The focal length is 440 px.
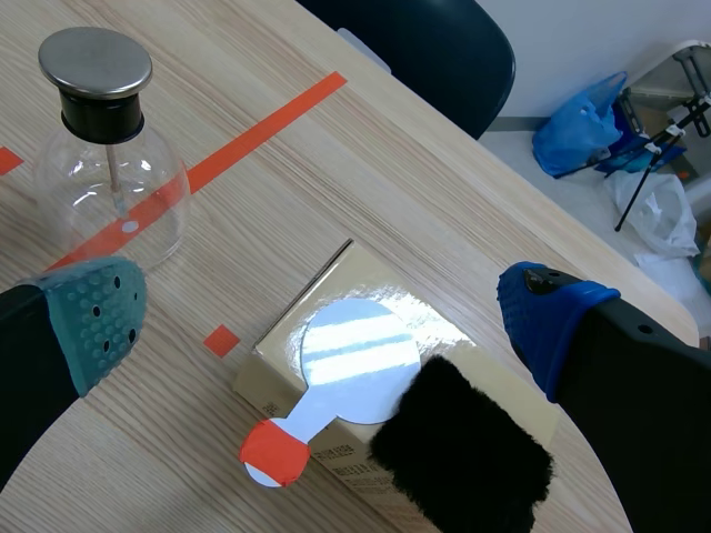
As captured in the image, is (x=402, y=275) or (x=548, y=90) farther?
(x=548, y=90)

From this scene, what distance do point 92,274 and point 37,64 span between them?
0.419m

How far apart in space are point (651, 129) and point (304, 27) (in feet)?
5.850

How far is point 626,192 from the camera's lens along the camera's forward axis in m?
1.770

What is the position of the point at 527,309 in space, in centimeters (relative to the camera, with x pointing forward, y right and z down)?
(10.1, 3.8, 1.1)

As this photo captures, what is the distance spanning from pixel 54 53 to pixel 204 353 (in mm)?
206

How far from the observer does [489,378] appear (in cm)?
27.3

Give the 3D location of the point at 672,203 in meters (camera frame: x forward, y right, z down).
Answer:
(1.667, 1.207, -0.234)

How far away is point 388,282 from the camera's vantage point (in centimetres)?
27.9

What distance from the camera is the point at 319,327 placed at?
0.249 m

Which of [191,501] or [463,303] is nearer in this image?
[191,501]

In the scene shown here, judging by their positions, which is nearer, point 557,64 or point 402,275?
point 402,275

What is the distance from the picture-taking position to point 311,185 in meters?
0.428

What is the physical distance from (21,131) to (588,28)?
1570 millimetres

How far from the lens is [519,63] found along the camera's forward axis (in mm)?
1418

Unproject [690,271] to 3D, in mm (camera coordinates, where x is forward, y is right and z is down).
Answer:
(1798, 1377, 32)

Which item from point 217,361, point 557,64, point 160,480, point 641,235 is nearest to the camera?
point 160,480

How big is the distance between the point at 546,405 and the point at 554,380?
8.43 inches

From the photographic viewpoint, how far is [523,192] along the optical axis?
1.752 ft

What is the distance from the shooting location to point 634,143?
5.440 feet

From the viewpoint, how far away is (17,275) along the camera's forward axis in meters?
0.302

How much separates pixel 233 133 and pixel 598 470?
463mm

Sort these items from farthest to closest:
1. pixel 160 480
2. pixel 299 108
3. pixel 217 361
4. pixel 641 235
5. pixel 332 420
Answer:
pixel 641 235
pixel 299 108
pixel 217 361
pixel 160 480
pixel 332 420
